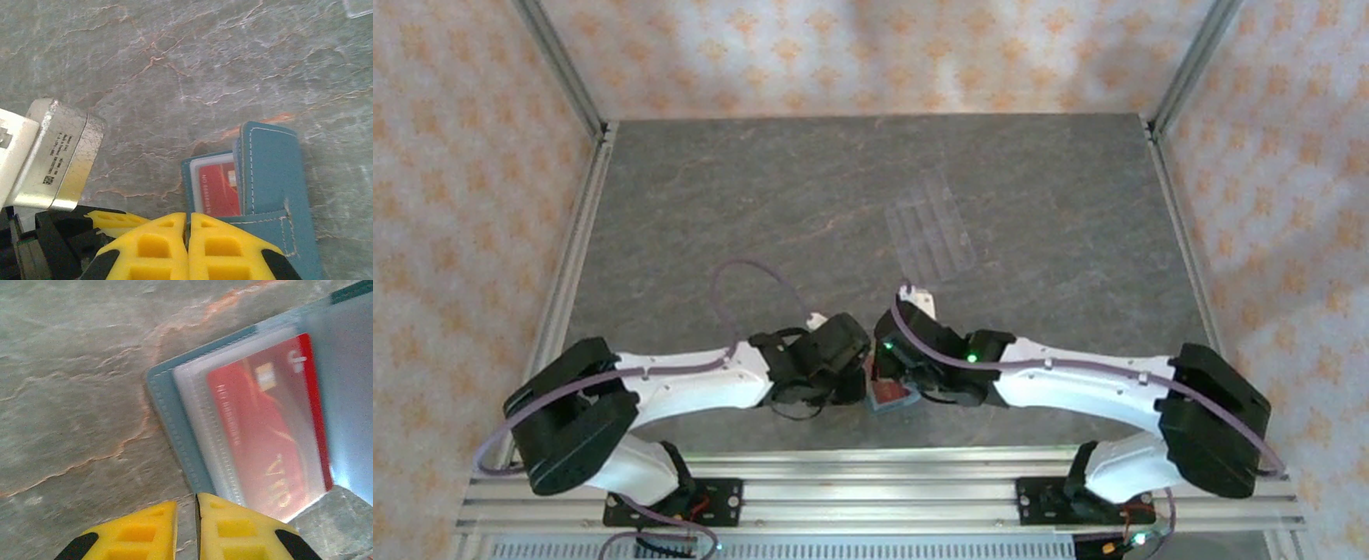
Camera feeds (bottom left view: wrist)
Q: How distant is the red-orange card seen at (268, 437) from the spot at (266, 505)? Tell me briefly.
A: Just about 3.1 cm.
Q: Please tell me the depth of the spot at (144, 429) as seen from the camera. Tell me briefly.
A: Around 10.0 cm.
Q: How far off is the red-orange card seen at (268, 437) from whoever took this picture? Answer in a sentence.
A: It's about 9.5 cm away.
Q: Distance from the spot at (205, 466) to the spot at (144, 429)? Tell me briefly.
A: Straight line: 3.1 cm.
